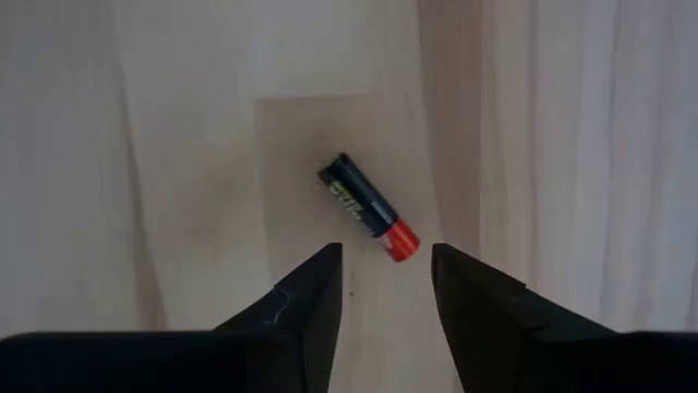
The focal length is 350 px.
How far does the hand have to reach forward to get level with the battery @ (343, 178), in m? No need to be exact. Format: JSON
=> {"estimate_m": 0.03}
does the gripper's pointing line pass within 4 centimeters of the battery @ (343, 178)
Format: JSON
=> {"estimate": true}
